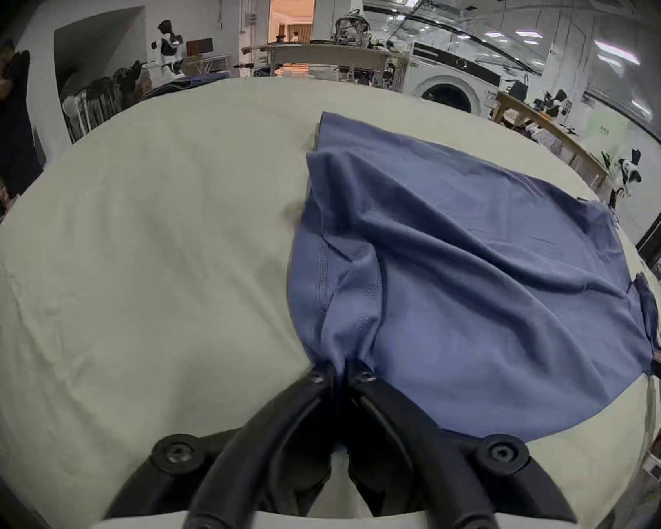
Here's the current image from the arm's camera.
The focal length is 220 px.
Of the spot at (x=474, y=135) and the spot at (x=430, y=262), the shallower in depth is the spot at (x=430, y=262).
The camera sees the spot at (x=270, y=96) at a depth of 38.0 centimeters.
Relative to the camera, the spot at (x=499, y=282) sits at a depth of 10.8 centimeters.
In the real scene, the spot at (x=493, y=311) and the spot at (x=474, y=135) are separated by 50.0 centimeters, point to point.
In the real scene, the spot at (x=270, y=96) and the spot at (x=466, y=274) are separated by 49.9 centimeters, point to point.
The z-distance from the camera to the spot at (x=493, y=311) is 10.8 centimeters.
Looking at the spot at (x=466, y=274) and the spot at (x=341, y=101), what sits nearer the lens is the spot at (x=466, y=274).
